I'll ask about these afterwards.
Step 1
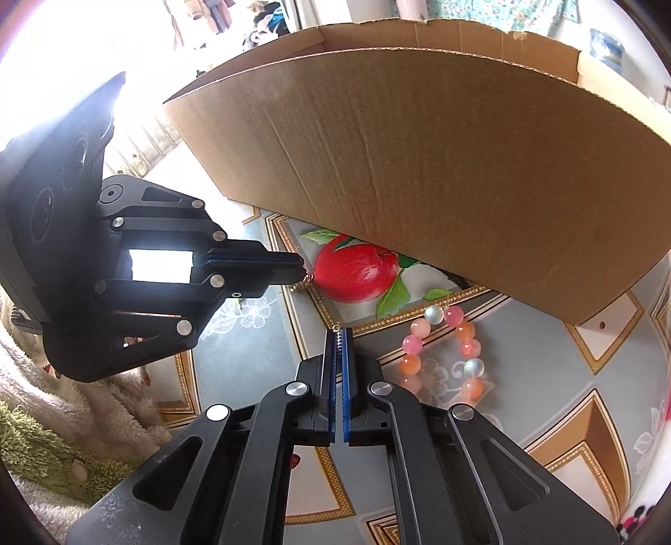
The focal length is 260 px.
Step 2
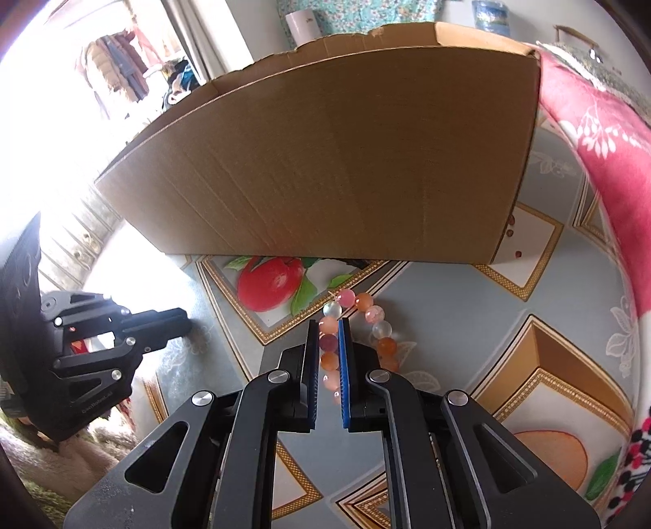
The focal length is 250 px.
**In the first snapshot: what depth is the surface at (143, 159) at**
Estimated at 1600mm.

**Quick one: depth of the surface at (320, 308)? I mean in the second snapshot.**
About 155mm.

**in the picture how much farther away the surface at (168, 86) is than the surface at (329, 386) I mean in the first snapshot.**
Close to 1285mm.

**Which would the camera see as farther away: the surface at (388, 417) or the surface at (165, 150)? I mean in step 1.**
I think the surface at (165, 150).

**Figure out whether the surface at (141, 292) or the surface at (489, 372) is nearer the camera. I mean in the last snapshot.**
The closer one is the surface at (489, 372).

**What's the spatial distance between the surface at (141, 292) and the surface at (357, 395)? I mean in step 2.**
About 277mm.

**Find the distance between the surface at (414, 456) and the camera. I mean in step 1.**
Approximately 51mm.

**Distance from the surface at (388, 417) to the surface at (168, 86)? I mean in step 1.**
Somewhere around 2591mm.

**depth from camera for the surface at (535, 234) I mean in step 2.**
131mm or so.

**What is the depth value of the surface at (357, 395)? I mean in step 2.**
72mm.

